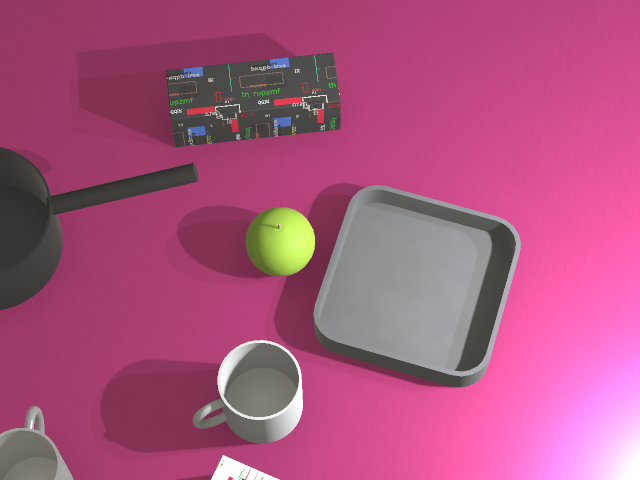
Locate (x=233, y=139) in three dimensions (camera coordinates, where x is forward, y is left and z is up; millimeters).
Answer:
(1866, 105, 122)

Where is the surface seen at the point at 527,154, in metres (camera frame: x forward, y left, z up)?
(1.860, -0.251, 0.103)

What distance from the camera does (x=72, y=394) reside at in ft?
5.699

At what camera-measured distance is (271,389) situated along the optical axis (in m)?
1.734

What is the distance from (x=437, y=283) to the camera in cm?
178.7

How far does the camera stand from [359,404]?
173.0cm

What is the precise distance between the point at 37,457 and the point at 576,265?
0.654m

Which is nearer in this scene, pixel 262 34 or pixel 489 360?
pixel 489 360

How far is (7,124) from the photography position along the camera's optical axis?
1.882 m

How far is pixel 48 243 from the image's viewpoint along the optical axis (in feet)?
5.702

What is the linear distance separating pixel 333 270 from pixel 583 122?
36.9cm

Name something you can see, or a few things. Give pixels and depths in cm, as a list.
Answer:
- mug (257,393): 173.2 cm

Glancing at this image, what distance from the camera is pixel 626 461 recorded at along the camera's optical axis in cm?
170.1

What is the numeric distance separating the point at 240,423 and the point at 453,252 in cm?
33.5

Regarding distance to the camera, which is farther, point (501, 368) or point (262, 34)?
point (262, 34)

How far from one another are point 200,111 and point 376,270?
27.8cm

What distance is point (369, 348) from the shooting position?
1.717 meters
